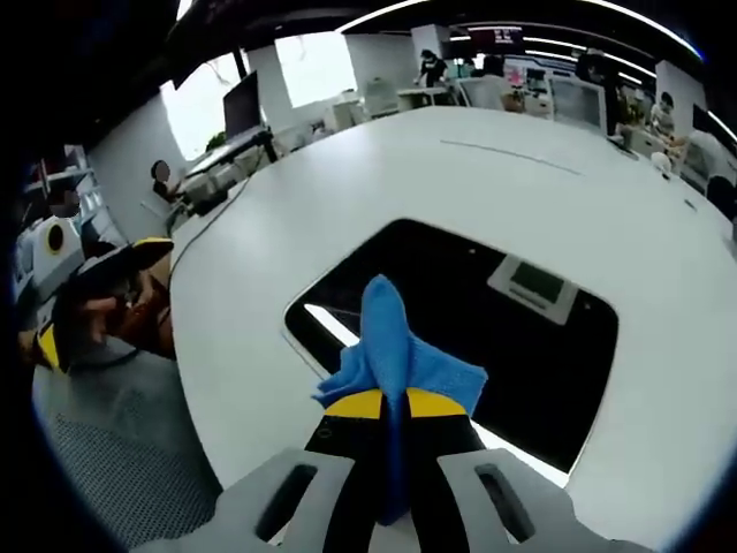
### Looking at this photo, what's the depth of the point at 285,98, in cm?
roughly 354.1 cm

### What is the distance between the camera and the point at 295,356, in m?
roughly 0.162 m

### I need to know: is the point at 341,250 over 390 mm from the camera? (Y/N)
N

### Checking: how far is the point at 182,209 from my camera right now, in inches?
roughly 62.0 in

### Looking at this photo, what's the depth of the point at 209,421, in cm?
roughly 13.0 cm

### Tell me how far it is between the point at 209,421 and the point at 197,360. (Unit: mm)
roughly 68 mm

